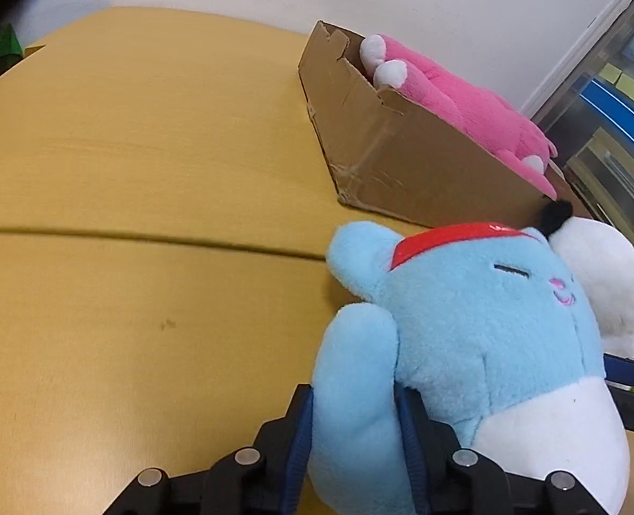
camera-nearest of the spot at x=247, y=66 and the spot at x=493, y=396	the spot at x=493, y=396
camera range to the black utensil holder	black utensil holder not visible
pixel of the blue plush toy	x=469, y=360
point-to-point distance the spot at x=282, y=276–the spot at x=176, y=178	9.5 cm
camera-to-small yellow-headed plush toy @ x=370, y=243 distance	not in the image
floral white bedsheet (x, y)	not in this picture
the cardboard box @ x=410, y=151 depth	19.7 cm
